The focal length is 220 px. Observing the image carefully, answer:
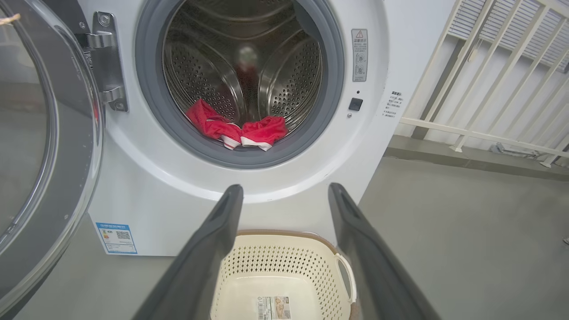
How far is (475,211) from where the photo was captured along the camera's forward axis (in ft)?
3.390

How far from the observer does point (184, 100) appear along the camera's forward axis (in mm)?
462

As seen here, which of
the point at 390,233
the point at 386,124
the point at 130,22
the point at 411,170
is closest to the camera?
the point at 130,22

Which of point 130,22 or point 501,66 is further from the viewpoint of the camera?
point 501,66

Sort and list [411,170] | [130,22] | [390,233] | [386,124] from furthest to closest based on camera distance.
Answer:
[411,170] → [390,233] → [386,124] → [130,22]

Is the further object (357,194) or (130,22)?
(357,194)

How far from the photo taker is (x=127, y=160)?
39.0 cm

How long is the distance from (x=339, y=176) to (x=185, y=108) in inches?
14.38

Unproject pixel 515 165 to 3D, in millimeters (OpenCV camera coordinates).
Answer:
(1717, 73, 1537)

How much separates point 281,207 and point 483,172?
169.1 centimetres

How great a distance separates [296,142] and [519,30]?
1.766m

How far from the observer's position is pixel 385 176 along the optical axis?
1.151 metres

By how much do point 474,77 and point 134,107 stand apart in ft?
6.102

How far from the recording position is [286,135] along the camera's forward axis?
48.4cm

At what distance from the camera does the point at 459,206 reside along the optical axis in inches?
41.20

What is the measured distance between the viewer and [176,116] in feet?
1.299

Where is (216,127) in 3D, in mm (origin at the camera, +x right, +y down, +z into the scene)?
(-146, -61, 470)

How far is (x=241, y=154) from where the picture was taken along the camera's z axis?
1.503 feet

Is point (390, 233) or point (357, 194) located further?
point (390, 233)

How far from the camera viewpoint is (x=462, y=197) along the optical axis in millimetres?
1123

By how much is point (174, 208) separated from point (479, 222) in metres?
1.253

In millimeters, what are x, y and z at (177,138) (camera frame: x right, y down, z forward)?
(-197, -32, 399)

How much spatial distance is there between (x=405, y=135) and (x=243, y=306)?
155.4 cm
